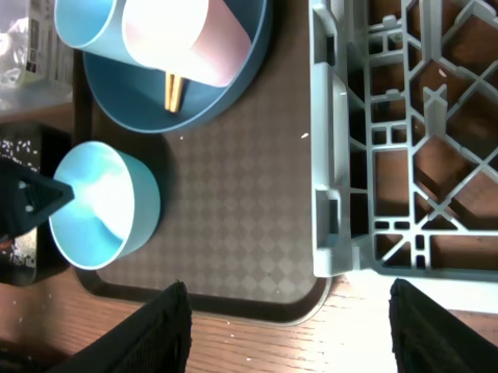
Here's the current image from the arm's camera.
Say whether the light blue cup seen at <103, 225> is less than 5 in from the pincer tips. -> No
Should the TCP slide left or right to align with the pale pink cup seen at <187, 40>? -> left
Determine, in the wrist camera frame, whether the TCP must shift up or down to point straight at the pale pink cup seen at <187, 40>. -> up
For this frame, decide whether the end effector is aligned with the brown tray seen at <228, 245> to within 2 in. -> No
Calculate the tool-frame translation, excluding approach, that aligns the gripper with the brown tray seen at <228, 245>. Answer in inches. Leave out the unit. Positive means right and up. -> -2.0, -4.1
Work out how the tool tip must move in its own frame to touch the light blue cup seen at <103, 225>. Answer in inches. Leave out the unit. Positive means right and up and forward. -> -7.8, -4.8, 9.6
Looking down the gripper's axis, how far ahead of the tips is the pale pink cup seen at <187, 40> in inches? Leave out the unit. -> 6.8
